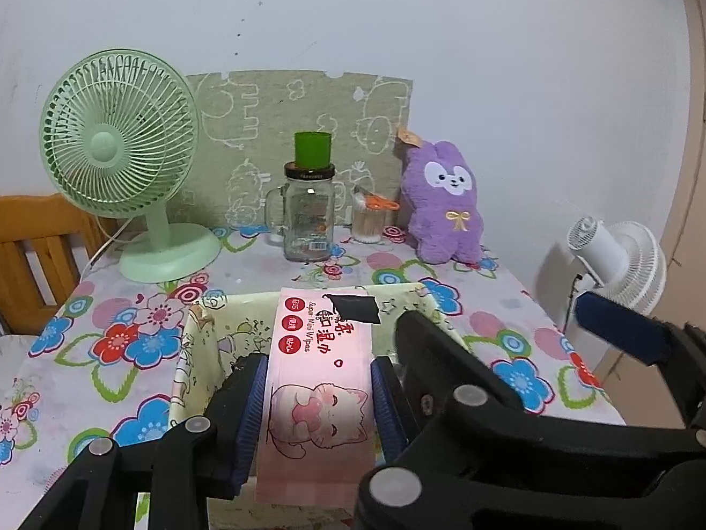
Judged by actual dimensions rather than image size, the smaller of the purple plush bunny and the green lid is the green lid.
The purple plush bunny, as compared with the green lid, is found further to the right in the image.
